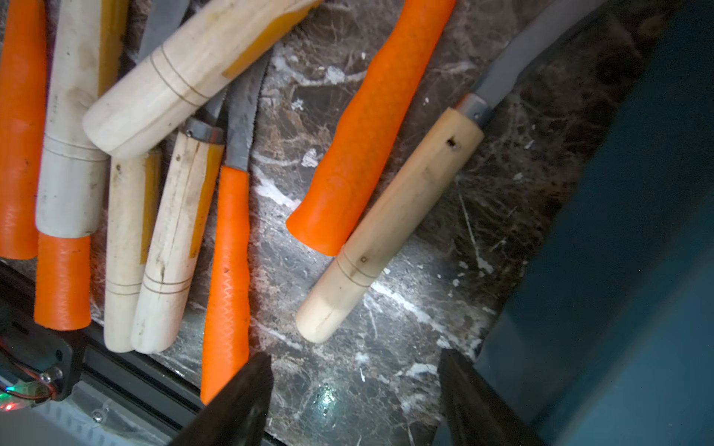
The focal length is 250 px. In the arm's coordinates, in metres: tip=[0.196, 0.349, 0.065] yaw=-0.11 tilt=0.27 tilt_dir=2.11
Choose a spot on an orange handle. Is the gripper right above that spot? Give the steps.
Orange handle: pixel (229, 307)
Where the gripper would land: (373, 289)
Error right in the picture ≈ -0.084 m
Error up in the picture ≈ -0.010 m
Picture right, in the arm's axes = (cos(yaw), sin(yaw)) = (cos(-0.11), sin(-0.11)) = (0.994, -0.110)
Picture up, in the arm's axes = (-sin(yaw), cos(yaw)) = (0.110, 0.994)
Move = error right * picture right + error up * picture up = -0.084 * (0.994, -0.110) + (-0.010) * (0.110, 0.994) = (-0.085, -0.001) m
Target = tip + move = (0.196, 0.349) + (-0.085, -0.001) = (0.111, 0.348) m
Length of the move = sqrt((-0.085)^2 + (-0.001)^2) = 0.085 m
Lined up (within 0.02 m)? 0.085 >= 0.02, so no
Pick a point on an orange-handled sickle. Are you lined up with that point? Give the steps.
Orange-handled sickle: pixel (323, 220)
Where the gripper would land: (373, 289)
Error right in the picture ≈ -0.023 m
Error up in the picture ≈ 0.044 m
Picture right, in the arm's axes = (cos(yaw), sin(yaw)) = (cos(-0.11), sin(-0.11)) = (0.994, -0.110)
Picture up, in the arm's axes = (-sin(yaw), cos(yaw)) = (0.110, 0.994)
Move = error right * picture right + error up * picture up = -0.023 * (0.994, -0.110) + 0.044 * (0.110, 0.994) = (-0.018, 0.046) m
Target = tip + move = (0.196, 0.349) + (-0.018, 0.046) = (0.178, 0.395) m
Length of the move = sqrt((-0.018)^2 + 0.046^2) = 0.049 m
Lined up (within 0.02 m)? 0.049 >= 0.02, so no
